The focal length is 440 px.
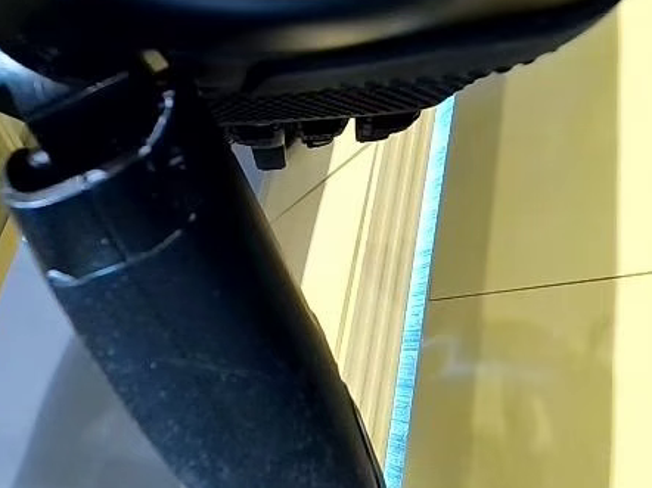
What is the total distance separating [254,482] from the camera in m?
0.07

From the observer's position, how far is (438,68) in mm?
61

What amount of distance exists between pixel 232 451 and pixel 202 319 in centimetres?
2.5

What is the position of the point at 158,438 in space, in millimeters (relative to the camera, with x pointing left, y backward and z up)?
(26, -67, -30)

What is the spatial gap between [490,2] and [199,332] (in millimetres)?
54

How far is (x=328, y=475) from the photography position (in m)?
0.08

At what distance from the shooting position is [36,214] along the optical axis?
4.9cm

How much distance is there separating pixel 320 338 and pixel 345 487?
0.03 m

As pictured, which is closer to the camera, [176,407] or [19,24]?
[19,24]

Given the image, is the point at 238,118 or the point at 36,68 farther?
the point at 238,118

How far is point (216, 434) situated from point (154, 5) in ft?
0.20

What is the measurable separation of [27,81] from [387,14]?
4.2 cm

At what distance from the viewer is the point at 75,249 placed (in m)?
0.05

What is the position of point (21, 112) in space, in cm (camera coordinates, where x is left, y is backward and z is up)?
(3.7, -4.9, 1.6)

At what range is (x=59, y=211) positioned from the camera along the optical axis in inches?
1.94

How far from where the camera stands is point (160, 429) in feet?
0.22

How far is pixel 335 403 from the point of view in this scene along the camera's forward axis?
7.7cm

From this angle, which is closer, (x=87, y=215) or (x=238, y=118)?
(x=87, y=215)

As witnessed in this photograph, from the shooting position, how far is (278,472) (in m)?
0.07

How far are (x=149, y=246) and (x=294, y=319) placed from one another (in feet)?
0.08

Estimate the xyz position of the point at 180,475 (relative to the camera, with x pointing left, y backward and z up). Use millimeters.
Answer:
(24, -72, -38)
